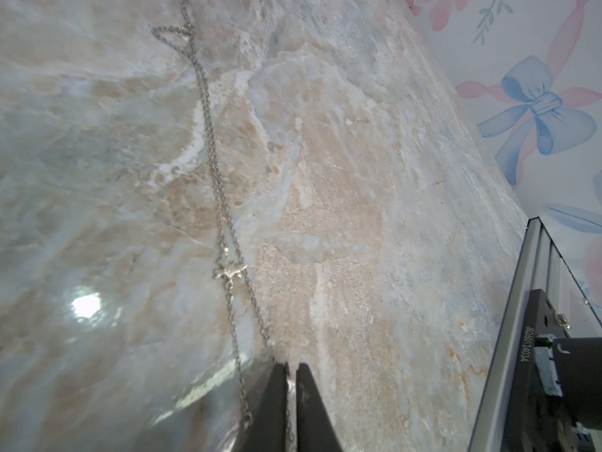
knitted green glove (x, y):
No knitted green glove in this image.
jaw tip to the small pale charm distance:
4.4cm.
